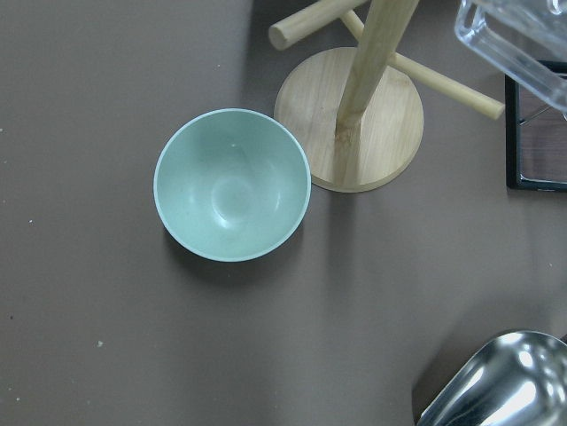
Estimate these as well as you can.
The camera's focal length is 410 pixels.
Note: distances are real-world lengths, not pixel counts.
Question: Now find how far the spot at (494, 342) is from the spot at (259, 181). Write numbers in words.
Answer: ten inches

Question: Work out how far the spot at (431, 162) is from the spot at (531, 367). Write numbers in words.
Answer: eight inches

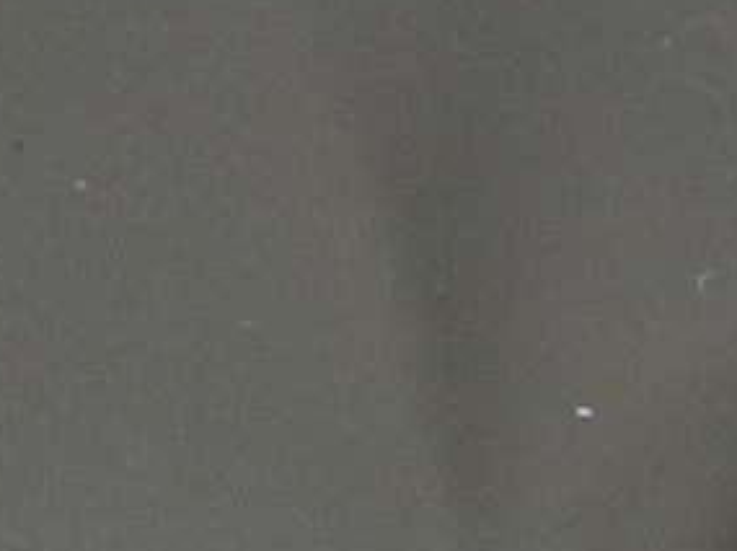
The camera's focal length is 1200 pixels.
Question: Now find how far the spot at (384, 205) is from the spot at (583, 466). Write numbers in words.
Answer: two inches

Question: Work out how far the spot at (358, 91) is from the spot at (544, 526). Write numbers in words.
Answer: three inches

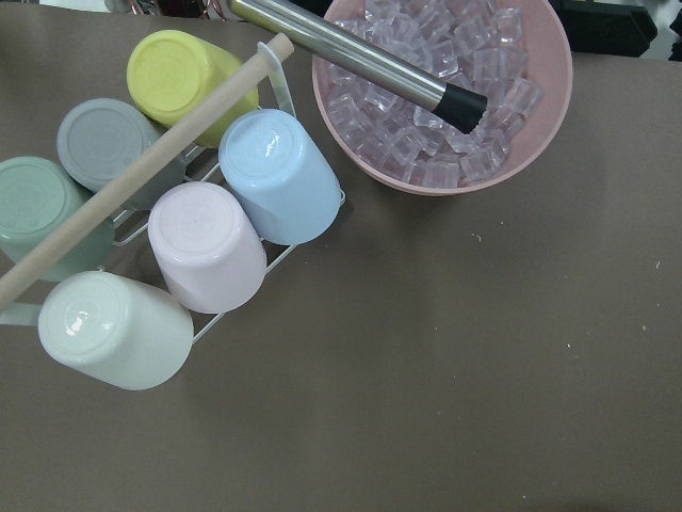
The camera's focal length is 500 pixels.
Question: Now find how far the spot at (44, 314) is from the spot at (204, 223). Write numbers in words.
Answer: four inches

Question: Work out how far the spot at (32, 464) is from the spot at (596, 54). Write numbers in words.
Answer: twenty-five inches

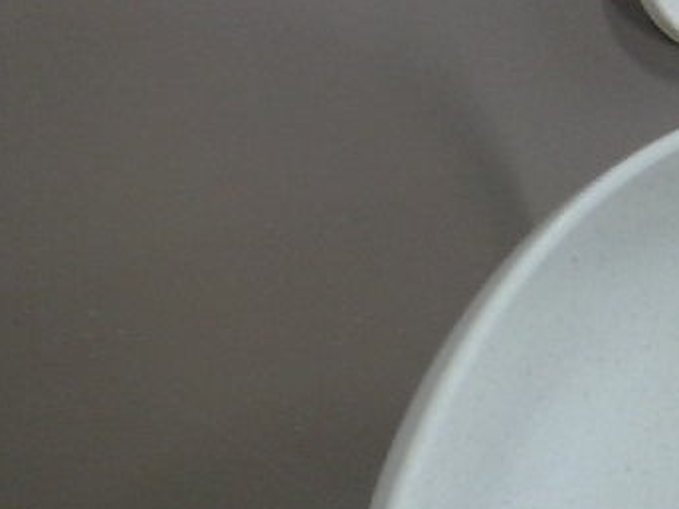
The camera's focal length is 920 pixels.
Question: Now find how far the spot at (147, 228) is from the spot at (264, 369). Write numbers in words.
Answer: two inches

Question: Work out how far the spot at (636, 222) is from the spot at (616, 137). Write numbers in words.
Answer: five inches

